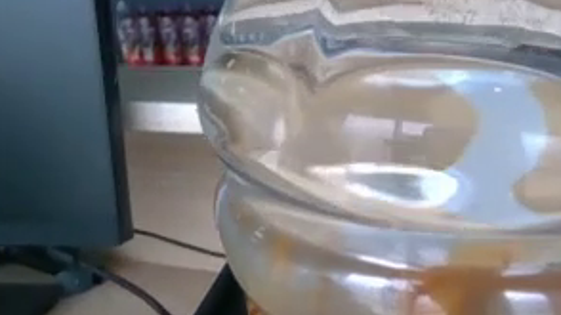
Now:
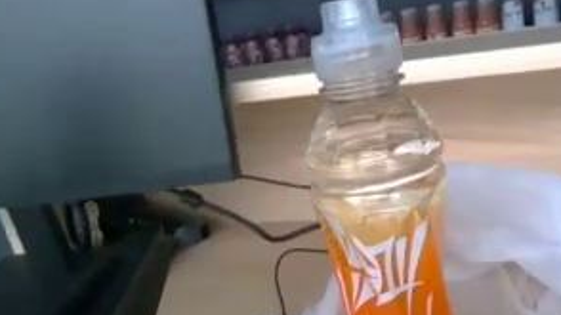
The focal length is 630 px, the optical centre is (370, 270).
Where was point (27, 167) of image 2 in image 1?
out of view
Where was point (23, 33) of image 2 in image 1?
out of view
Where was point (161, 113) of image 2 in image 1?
[19, 139]
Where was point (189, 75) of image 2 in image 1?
[64, 90]
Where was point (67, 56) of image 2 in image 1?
out of view
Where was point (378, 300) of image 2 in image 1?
out of view
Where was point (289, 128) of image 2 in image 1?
[215, 163]
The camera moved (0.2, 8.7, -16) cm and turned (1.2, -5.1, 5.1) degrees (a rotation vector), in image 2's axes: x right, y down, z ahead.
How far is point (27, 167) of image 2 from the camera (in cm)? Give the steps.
Match in image 1: out of view, so can't triangulate
Depth by eye ≈ 60.6 cm
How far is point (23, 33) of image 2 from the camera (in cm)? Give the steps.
Match in image 1: out of view, so can't triangulate
Depth by eye ≈ 56.8 cm
